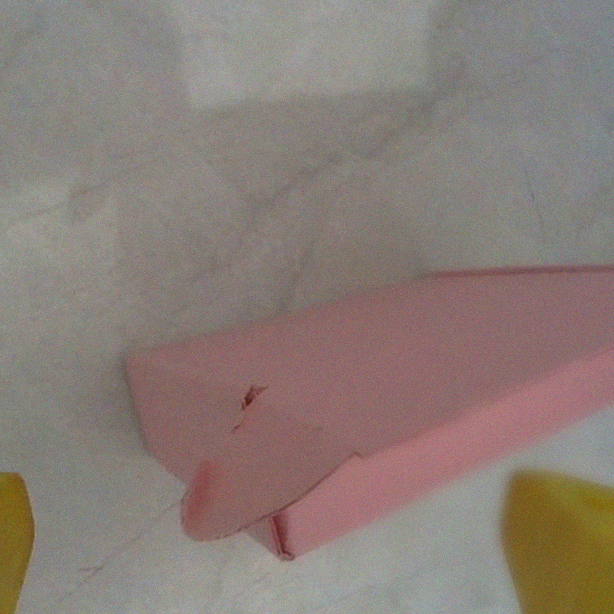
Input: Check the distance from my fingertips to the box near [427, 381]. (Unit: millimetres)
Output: 63
